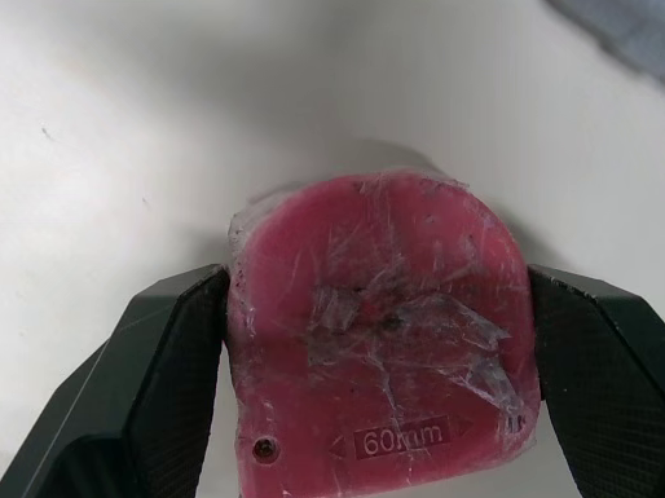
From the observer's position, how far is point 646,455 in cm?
6.4

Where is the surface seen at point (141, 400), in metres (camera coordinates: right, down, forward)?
(-0.023, 0.018, 0.062)

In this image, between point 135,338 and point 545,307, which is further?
point 545,307

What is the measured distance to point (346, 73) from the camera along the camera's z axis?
0.110 meters

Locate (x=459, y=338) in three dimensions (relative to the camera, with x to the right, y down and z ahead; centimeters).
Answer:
(2.2, 1.5, 8.8)

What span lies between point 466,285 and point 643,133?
2.62 inches

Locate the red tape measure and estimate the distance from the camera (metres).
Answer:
[382, 360], 0.087 metres

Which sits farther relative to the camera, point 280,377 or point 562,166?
point 562,166

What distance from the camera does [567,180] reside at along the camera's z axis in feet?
0.377

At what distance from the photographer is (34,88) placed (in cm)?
10.1

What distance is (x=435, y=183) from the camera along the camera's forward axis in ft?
0.302

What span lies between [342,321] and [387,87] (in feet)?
0.178

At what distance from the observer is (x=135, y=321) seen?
0.250 ft

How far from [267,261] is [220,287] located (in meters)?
0.016

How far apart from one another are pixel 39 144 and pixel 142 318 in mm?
49

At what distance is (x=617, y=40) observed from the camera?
0.116 m

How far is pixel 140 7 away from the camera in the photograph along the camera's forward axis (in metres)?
0.105

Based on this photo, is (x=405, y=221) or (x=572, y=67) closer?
(x=405, y=221)
